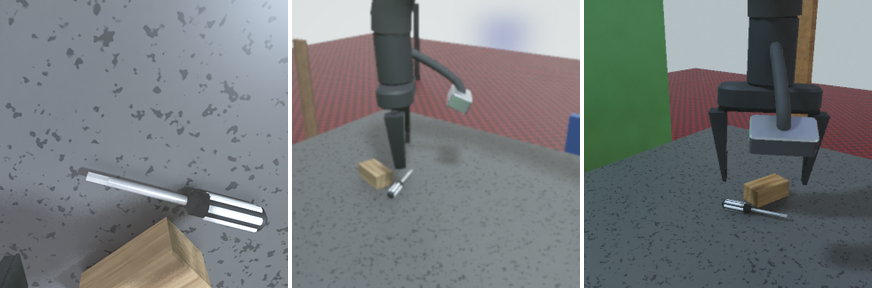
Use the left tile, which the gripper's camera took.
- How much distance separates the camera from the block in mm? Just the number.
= 148
